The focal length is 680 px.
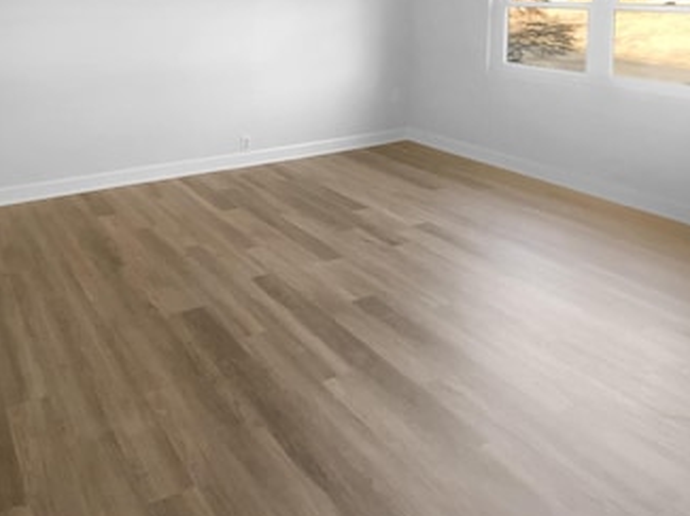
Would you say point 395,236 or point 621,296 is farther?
point 395,236

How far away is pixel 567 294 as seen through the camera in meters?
3.71

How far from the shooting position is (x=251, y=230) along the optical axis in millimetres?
4467

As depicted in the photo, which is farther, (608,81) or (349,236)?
(608,81)

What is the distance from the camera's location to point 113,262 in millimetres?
3884

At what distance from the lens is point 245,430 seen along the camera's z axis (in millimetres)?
2463

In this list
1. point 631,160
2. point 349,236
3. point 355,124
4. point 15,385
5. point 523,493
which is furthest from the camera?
point 355,124

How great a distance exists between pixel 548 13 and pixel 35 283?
15.2 ft

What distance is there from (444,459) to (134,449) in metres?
1.04

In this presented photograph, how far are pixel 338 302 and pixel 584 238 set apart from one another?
1.87 metres

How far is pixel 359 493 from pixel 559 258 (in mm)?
2445

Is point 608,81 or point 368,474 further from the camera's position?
point 608,81

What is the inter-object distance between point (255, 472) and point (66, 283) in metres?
1.88

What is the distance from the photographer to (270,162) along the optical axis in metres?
6.15

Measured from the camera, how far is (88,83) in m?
5.04

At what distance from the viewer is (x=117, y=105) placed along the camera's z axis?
5.22 meters

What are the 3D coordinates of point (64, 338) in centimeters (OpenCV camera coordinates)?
(-128, 37, 301)

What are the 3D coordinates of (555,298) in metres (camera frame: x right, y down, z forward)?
(1.04, 0.19, 3.66)

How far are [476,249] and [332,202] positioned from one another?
4.08 feet

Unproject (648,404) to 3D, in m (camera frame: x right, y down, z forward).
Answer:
(1.10, 0.53, 2.75)

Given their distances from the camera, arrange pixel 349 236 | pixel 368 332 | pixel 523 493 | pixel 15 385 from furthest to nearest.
pixel 349 236
pixel 368 332
pixel 15 385
pixel 523 493

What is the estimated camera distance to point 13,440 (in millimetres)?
2322

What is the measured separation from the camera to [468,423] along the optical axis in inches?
101
